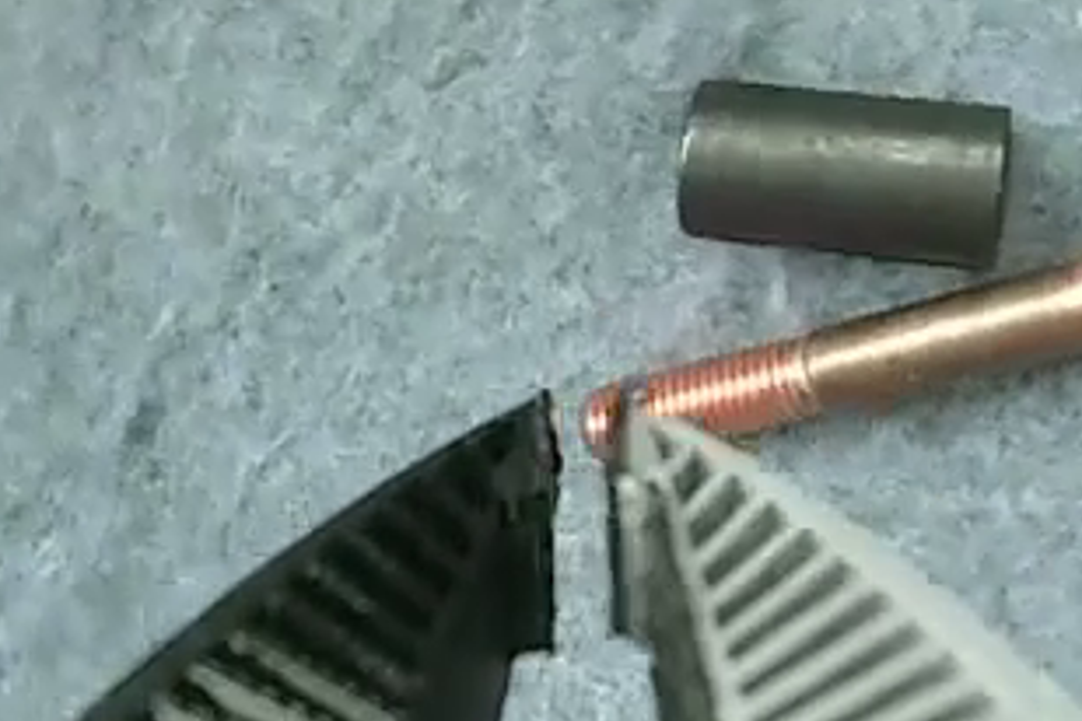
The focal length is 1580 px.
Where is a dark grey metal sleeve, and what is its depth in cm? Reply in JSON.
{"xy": [782, 166], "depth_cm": 16.6}
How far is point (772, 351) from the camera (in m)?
0.182
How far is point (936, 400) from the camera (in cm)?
18.2
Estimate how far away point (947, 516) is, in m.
0.184
